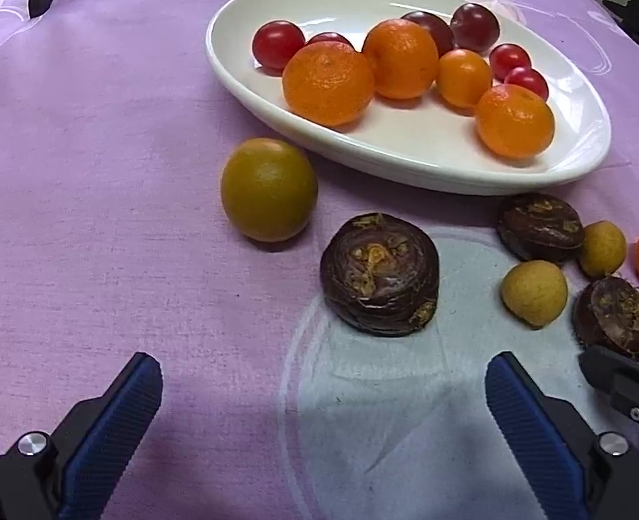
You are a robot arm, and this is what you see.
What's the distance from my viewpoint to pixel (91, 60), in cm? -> 24.0 centimeters
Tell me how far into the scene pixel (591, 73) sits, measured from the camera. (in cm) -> 29.8 centimeters
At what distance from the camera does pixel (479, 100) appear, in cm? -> 19.3 centimeters
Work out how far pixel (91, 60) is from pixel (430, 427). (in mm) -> 304 millimeters
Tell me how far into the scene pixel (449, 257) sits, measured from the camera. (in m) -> 0.171 meters
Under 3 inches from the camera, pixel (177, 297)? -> no
